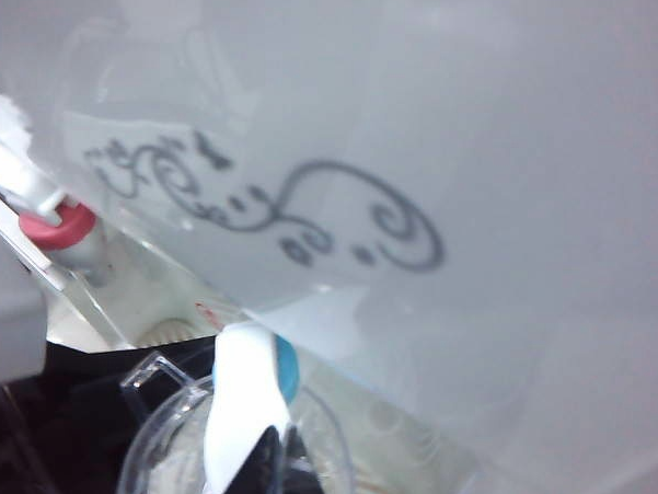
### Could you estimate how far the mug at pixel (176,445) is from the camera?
0.200 metres

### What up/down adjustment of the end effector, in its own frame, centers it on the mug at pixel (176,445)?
down by 0.095 metres

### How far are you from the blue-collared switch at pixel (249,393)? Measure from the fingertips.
0.022 metres

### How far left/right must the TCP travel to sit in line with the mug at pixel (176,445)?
left by 0.051 metres

